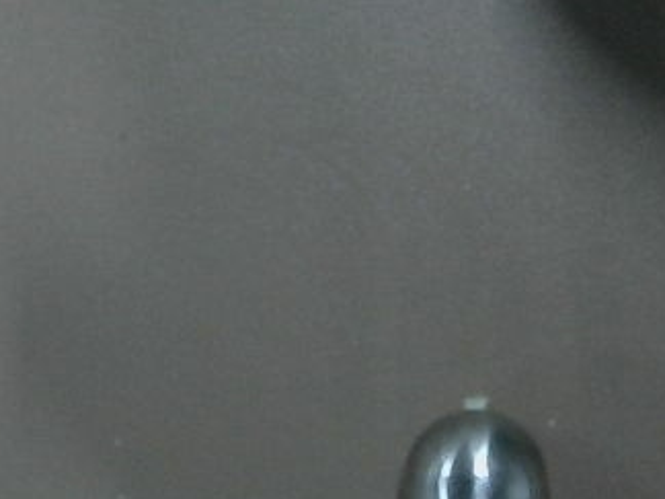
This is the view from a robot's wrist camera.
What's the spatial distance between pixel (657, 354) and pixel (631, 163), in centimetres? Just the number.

3.5

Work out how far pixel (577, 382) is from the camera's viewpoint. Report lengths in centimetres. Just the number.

17.1

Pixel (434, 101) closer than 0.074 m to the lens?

no

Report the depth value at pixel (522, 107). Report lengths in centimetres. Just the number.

17.1

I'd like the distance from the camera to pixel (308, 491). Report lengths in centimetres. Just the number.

17.8

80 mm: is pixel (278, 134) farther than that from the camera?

yes

